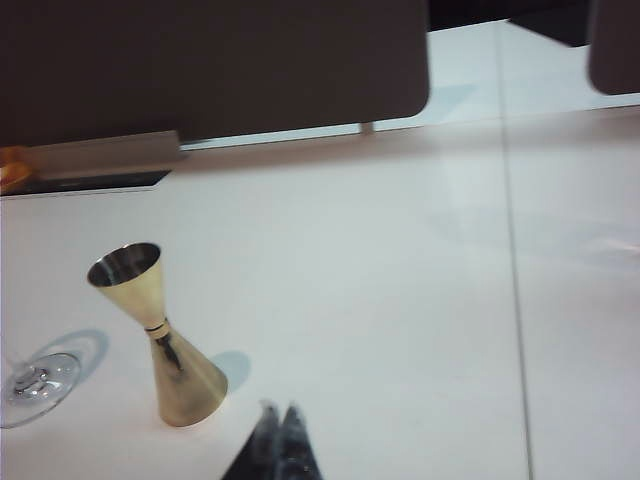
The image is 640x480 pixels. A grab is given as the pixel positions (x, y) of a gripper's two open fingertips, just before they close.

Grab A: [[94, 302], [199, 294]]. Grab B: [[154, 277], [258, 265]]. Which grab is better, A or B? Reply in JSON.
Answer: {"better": "A", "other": "finger_hits_object"}

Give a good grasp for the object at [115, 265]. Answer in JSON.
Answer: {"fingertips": [[92, 327], [193, 276]]}

